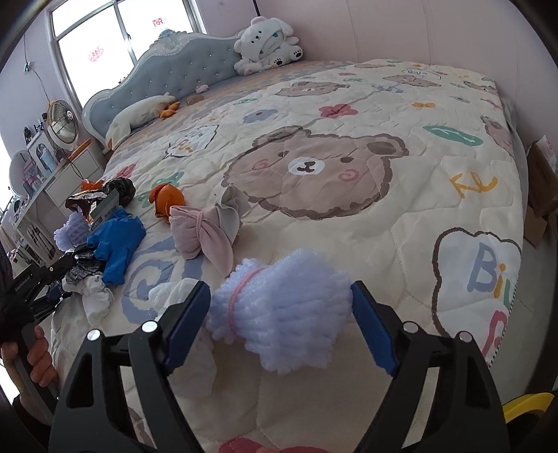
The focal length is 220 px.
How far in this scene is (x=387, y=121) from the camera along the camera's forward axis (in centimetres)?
30.0

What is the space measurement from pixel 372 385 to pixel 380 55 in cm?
176.0

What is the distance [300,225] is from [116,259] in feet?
0.68

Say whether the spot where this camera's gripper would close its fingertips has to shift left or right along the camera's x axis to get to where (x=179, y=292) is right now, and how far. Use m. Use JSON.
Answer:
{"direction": "left", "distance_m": 0.066}

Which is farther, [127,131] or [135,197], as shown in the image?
[127,131]

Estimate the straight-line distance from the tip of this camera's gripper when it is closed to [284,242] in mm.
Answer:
52

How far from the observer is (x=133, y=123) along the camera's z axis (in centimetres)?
120.9

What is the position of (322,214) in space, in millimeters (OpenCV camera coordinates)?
(37, -11, 188)

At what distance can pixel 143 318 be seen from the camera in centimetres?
14.5

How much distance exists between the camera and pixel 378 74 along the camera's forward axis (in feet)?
2.18

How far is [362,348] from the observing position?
10.9cm

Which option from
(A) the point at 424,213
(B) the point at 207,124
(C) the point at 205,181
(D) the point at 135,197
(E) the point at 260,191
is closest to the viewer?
(A) the point at 424,213

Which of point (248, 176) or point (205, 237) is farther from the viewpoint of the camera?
point (248, 176)

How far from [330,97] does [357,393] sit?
21.92 inches

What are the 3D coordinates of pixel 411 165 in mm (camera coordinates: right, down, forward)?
(150, -70, 206)

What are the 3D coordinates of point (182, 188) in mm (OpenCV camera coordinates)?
(-147, -57, 292)

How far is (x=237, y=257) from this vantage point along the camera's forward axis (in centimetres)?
17.5

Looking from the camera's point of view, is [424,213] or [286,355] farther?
[424,213]

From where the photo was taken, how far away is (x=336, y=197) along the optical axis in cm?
19.8

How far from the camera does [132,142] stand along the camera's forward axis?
0.89m

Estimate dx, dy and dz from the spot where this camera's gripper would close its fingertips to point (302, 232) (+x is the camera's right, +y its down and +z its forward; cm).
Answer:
(1.7, -3.2, 5.0)

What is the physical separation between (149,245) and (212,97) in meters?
1.26

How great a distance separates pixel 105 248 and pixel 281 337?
22.9 cm

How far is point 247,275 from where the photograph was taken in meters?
0.12

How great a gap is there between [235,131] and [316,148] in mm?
214

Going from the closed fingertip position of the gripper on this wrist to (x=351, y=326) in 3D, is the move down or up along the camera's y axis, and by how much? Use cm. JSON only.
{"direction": "down", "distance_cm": 2.6}

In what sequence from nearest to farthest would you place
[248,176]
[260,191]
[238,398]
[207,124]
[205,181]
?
[238,398], [260,191], [248,176], [205,181], [207,124]
